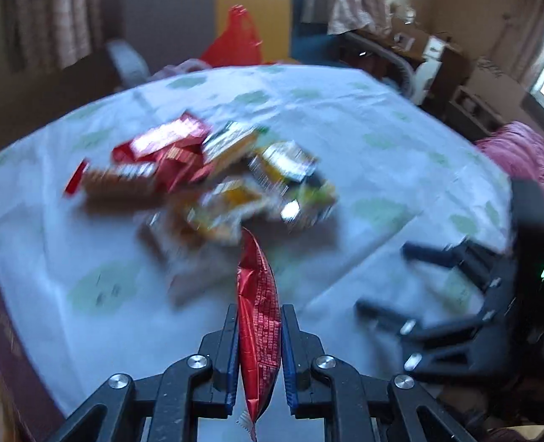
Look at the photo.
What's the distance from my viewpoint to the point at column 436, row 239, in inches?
I'd estimate 9.8 inches.
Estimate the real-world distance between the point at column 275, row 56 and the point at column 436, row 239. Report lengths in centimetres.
Best guess: 114.8 centimetres.
